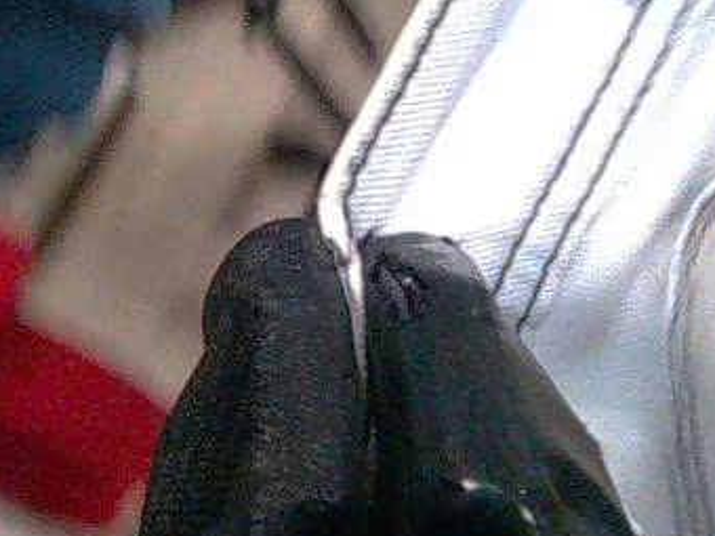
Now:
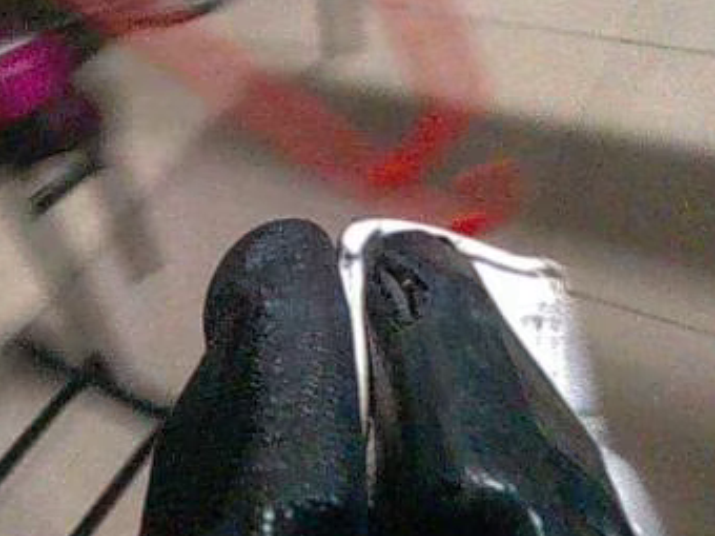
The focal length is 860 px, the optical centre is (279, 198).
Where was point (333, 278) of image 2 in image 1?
on the gripper
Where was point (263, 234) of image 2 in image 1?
on the gripper
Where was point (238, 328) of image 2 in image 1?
on the gripper
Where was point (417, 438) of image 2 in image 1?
on the gripper
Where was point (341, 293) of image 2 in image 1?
on the gripper
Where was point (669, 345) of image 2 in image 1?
out of view
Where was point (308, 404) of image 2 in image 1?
on the gripper
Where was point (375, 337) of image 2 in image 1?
on the gripper
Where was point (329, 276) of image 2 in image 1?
on the gripper
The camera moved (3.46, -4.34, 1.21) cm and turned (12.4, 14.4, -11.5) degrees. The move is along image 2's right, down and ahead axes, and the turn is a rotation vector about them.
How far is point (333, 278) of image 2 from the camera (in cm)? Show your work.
In image 1: it moves with the camera, so can't triangulate
Depth by eye ≈ 8.2 cm
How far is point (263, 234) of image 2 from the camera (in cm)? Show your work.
In image 1: it moves with the camera, so can't triangulate
Depth by eye ≈ 8.7 cm
